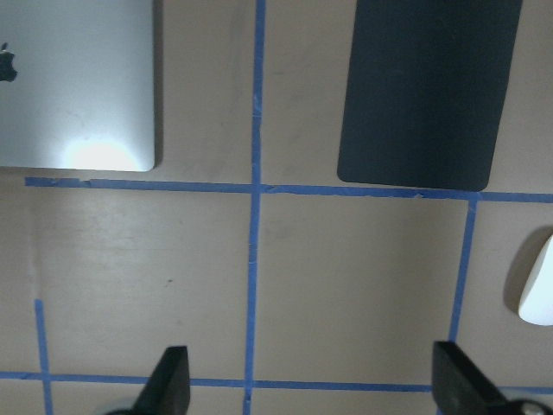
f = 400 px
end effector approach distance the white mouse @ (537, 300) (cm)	28.6
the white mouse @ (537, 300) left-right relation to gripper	right
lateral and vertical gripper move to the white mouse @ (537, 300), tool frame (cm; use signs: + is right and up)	[28.0, -7.9]
